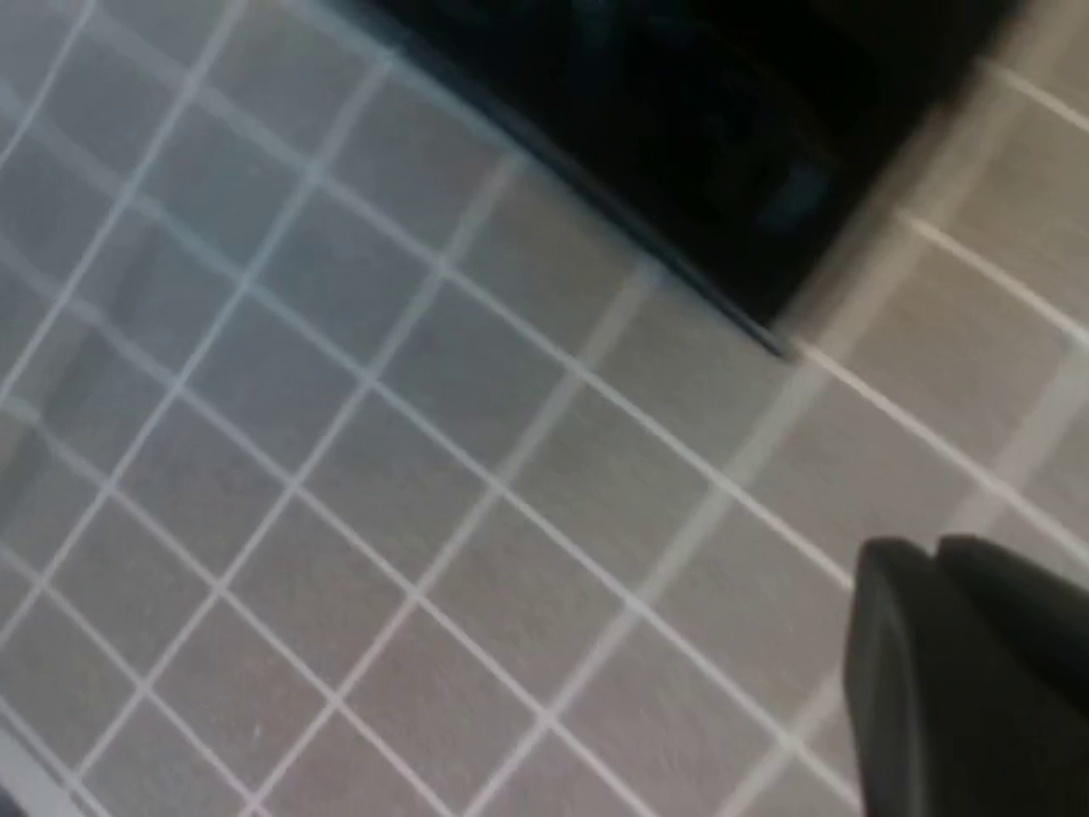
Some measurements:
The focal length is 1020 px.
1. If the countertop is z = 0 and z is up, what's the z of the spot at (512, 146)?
It's 0.0 centimeters up.
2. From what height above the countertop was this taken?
The camera is at 26.7 centimeters.
